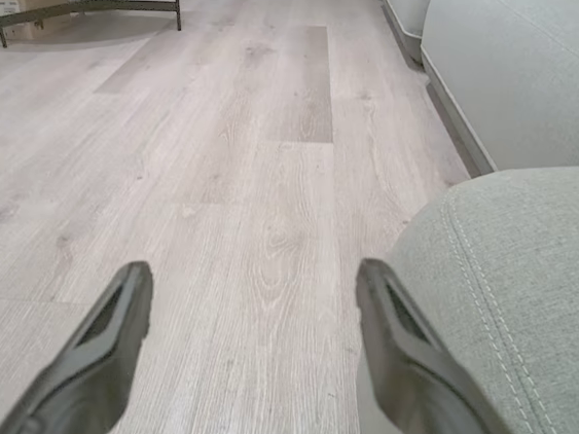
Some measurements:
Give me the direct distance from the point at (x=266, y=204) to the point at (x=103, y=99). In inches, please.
approximately 30 in
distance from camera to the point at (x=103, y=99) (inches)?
approximately 59 in
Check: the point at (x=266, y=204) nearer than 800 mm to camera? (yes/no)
no
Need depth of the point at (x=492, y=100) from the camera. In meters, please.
approximately 0.94 m
